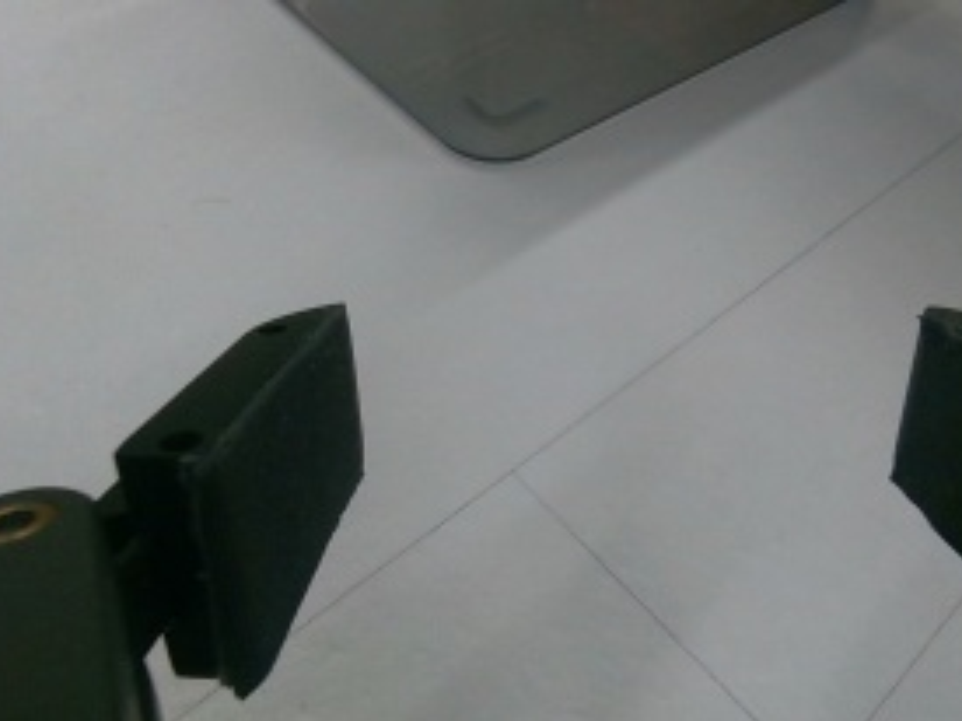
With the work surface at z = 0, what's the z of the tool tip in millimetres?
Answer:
about 72 mm
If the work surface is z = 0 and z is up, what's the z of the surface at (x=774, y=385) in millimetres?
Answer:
about 0 mm
